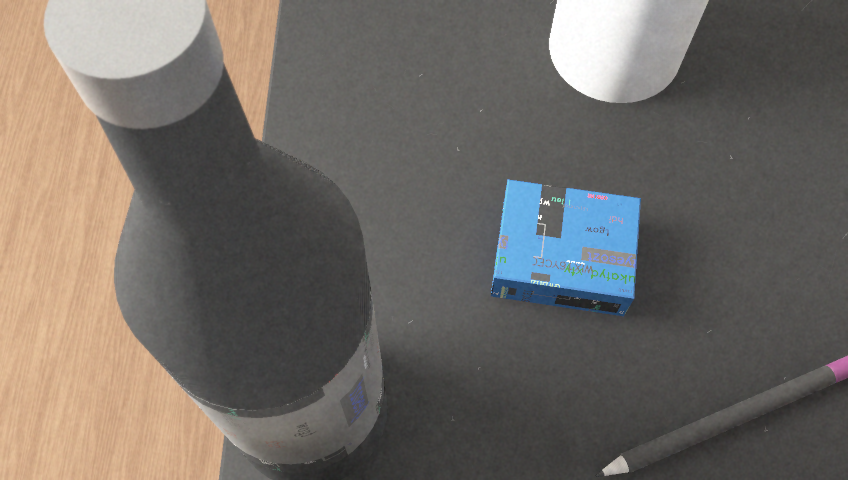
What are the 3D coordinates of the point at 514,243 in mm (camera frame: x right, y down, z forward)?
(45, 2, 449)

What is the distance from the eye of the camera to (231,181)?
20.7cm

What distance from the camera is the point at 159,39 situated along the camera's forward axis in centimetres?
16.5

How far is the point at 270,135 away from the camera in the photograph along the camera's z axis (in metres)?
0.507

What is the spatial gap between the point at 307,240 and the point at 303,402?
0.075 meters

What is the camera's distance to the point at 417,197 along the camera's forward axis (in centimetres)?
49.0

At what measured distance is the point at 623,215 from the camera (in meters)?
0.455

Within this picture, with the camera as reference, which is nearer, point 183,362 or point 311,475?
point 183,362

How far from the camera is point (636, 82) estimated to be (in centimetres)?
49.8

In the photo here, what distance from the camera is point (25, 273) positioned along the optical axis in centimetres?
149.8

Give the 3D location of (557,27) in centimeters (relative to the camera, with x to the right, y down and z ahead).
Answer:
(7.5, -12.0, 50.4)

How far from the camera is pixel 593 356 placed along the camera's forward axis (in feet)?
1.484

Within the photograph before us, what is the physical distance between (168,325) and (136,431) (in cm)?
123.2

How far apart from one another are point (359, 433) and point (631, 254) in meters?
0.165

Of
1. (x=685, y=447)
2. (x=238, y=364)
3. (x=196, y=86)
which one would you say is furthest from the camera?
(x=685, y=447)

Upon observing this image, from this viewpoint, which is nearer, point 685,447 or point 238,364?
point 238,364

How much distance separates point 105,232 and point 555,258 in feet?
4.083
